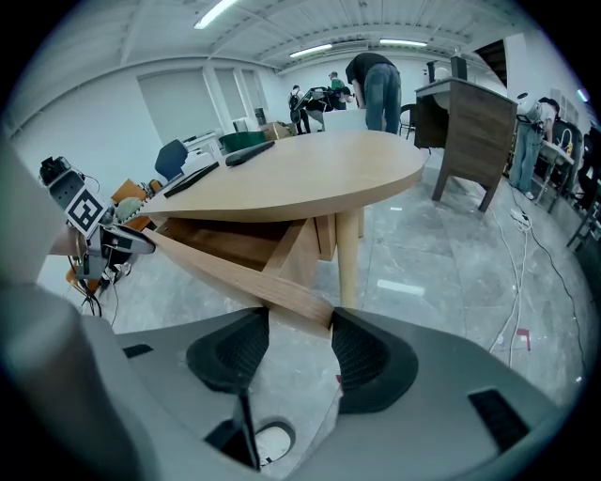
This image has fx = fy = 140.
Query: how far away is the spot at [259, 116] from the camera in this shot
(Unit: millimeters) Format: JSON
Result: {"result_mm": 3548}
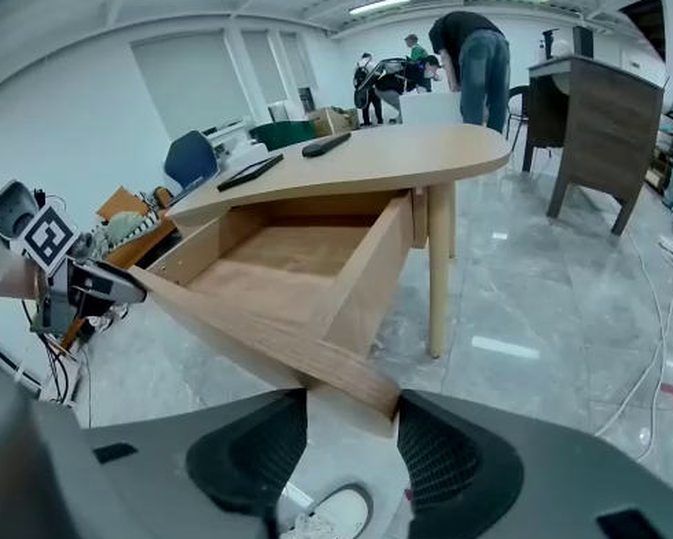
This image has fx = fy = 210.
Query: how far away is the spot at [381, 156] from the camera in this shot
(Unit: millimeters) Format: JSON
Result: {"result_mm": 280}
